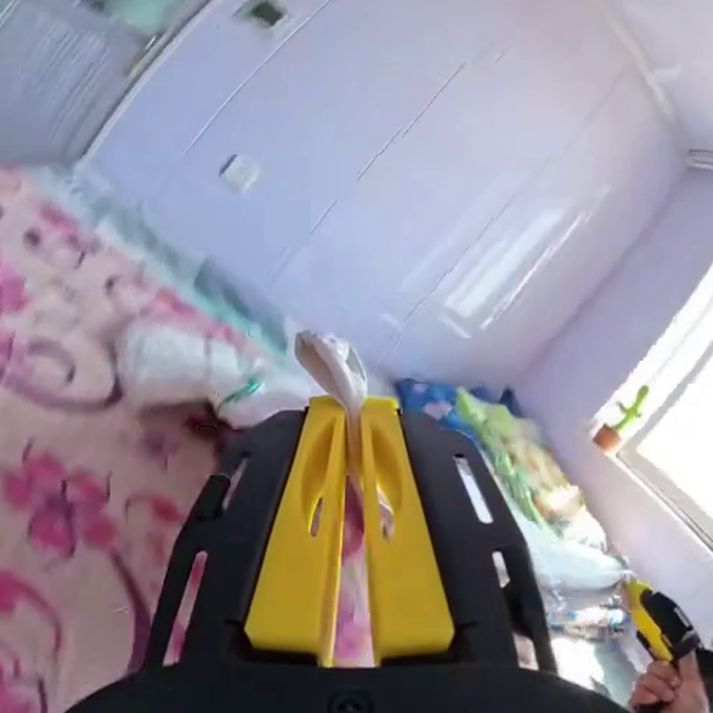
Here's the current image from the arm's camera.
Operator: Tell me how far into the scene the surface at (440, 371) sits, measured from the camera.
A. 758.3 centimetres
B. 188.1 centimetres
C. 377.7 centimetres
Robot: B. 188.1 centimetres
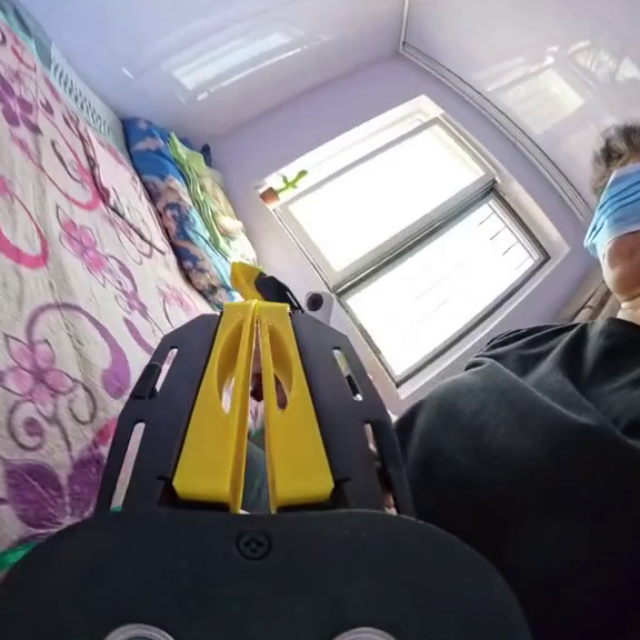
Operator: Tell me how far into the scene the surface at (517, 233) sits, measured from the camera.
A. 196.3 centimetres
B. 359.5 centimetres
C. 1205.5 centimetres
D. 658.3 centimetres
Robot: A. 196.3 centimetres
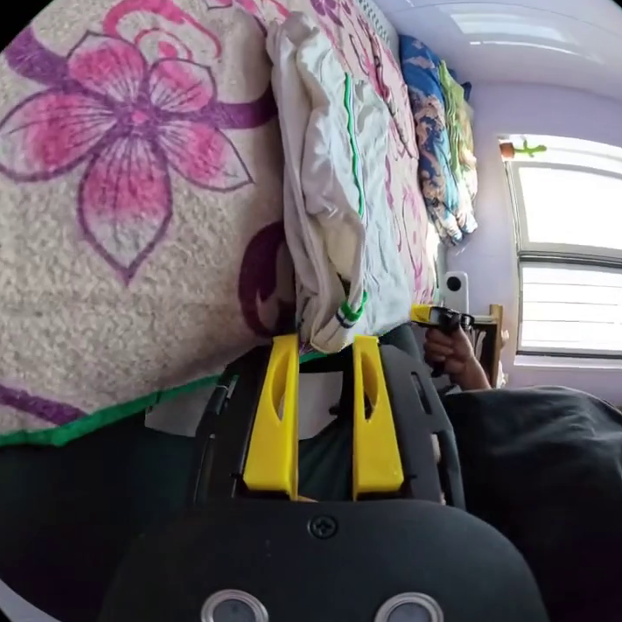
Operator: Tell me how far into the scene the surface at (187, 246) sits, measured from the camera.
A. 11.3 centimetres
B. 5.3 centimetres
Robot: A. 11.3 centimetres
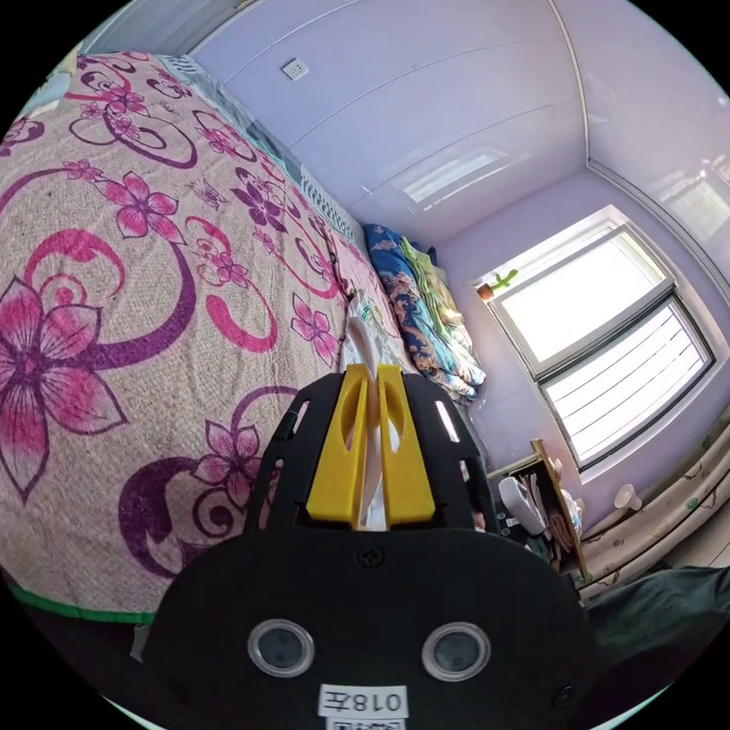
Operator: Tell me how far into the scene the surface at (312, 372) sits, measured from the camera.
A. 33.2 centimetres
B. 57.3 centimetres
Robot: A. 33.2 centimetres
